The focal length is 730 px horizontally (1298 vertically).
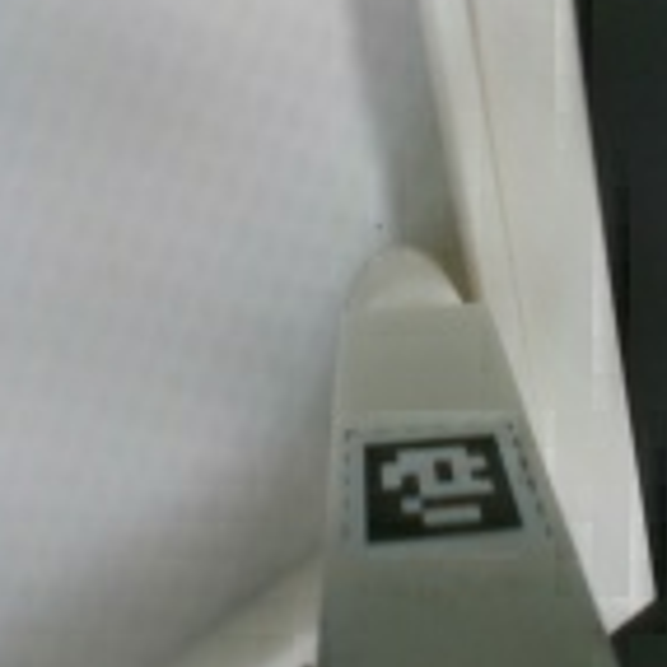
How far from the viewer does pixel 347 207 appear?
180 millimetres

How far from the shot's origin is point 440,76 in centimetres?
17.6

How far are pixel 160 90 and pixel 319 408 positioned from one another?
0.056 m

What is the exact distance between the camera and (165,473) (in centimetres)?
18.6

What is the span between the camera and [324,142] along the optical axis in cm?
17.8

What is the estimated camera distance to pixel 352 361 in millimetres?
119

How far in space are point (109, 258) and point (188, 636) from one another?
5.7cm

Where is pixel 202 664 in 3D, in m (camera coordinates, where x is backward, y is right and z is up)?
(-0.182, -0.031, -0.045)

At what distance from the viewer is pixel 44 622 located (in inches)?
7.43

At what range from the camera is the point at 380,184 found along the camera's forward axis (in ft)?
0.589

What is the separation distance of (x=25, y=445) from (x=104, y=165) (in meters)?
0.043

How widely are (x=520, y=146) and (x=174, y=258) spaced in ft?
0.268

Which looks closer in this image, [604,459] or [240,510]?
[604,459]

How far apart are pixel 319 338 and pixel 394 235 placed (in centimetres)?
2.3

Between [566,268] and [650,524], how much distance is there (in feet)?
0.215

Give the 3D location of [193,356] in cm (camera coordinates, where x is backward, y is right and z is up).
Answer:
(-18.3, -3.4, -0.3)

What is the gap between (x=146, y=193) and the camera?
177 millimetres

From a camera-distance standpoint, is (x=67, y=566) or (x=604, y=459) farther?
(x=67, y=566)

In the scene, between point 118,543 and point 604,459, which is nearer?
point 604,459

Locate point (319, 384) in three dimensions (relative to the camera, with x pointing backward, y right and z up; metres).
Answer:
(-0.185, -0.003, -0.007)

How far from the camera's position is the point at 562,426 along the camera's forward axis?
6.49 inches
